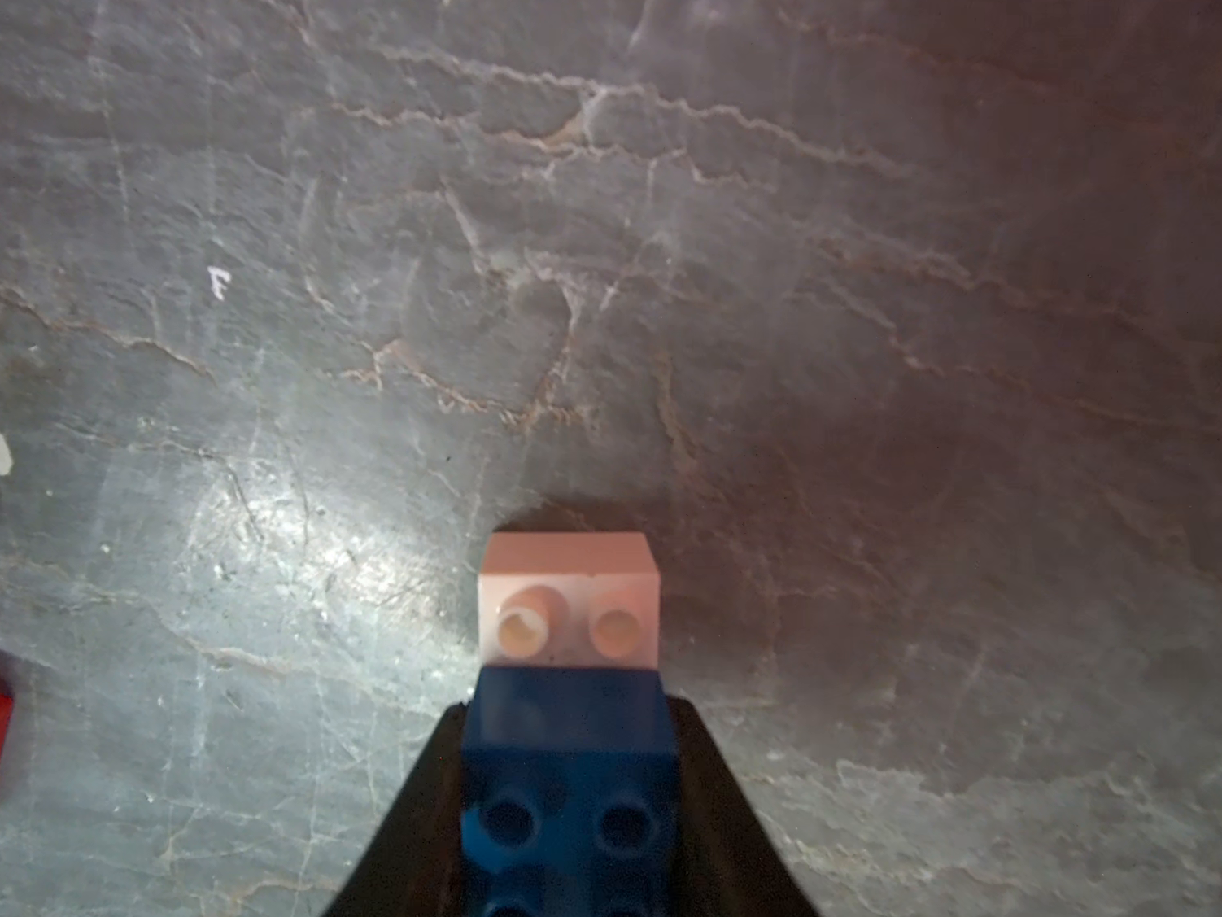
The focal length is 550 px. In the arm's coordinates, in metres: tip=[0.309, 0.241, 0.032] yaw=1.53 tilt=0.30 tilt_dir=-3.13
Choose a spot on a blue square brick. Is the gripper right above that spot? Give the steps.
Blue square brick: at (568, 777)
Spot straight below the gripper: (557, 741)
Error right in the picture ≈ 0.002 m
Error up in the picture ≈ 0.006 m, after correcting for the viewing angle (in raw pixels, the point is below the landing spot)
Picture right, in the arm's axes = (cos(yaw), sin(yaw)) = (cos(1.53), sin(1.53)) = (0.041, 0.999)
Picture up, in the arm's axes = (-sin(yaw), cos(yaw)) = (-0.999, 0.041)
Move = error right * picture right + error up * picture up = 0.002 * (0.041, 0.999) + 0.006 * (-0.999, 0.041) = (-0.006, 0.002) m
Target = tip + move = (0.309, 0.241) + (-0.006, 0.002) = (0.303, 0.243) m
Length of the move = sqrt((-0.006)^2 + 0.002^2) = 0.006 m
Lined up (within 0.02 m)? 0.006 < 0.02, so yes
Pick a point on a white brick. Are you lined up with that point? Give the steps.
White brick: at (568, 592)
Spot straight below the gripper: (557, 741)
Error right in the picture ≈ 0.002 m
Error up in the picture ≈ 0.023 m
Picture right, in the arm's axes = (cos(yaw), sin(yaw)) = (cos(1.53), sin(1.53)) = (0.041, 0.999)
Picture up, in the arm's axes = (-sin(yaw), cos(yaw)) = (-0.999, 0.041)
Move = error right * picture right + error up * picture up = 0.002 * (0.041, 0.999) + 0.023 * (-0.999, 0.041) = (-0.023, 0.003) m
Target = tip + move = (0.309, 0.241) + (-0.023, 0.003) = (0.286, 0.244) m
Length of the move = sqrt((-0.023)^2 + 0.003^2) = 0.023 m
Lined up (within 0.02 m)? 0.023 >= 0.02, so no
